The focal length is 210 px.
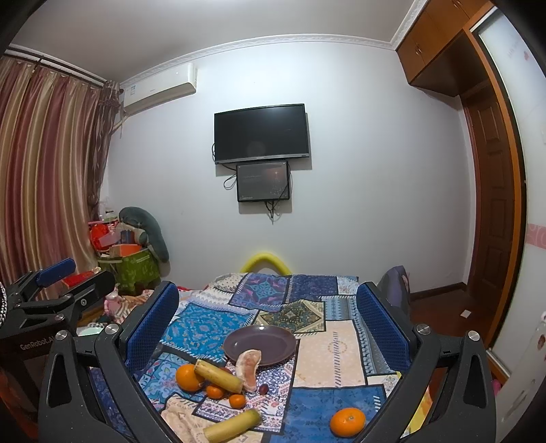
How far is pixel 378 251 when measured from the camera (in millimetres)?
1545

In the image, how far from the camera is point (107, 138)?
1.64m

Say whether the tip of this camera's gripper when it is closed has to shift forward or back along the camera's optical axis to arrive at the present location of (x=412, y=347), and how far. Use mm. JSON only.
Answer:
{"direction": "back", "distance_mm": 69}

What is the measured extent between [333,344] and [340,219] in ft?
3.92

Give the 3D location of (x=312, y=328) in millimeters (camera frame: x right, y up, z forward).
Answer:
(142, -317, 587)

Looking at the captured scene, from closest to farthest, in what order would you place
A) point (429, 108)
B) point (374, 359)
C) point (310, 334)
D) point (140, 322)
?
1. point (140, 322)
2. point (374, 359)
3. point (310, 334)
4. point (429, 108)

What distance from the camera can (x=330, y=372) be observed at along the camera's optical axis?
38.6cm

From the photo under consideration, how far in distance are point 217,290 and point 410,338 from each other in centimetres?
82.8

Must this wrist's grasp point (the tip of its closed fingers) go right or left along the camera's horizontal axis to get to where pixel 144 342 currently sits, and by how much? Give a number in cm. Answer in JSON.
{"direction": "left", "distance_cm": 5.7}

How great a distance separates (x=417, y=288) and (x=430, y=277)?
0.17 meters

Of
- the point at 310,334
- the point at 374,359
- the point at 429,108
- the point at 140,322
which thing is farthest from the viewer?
the point at 429,108

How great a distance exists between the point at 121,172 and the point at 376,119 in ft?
8.07

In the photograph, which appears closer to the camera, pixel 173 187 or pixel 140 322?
pixel 140 322

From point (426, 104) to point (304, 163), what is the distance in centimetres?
138.9

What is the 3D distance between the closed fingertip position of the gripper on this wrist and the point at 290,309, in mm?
634

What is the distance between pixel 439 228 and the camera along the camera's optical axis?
1433 mm

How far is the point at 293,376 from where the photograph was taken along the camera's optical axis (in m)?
0.39

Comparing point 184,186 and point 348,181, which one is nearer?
point 348,181

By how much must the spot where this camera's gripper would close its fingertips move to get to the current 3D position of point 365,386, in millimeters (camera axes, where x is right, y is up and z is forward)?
(213, -311, 190)

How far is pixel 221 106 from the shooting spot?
1558mm

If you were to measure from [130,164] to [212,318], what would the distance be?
1867 millimetres

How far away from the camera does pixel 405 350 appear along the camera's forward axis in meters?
0.06

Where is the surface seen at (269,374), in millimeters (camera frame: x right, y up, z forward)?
(6, -340, 395)

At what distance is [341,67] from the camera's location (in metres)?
1.37

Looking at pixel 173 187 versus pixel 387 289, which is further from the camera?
pixel 173 187

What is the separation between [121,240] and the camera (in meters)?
1.45

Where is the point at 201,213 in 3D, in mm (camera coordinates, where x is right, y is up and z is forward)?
(-547, 104, 1699)
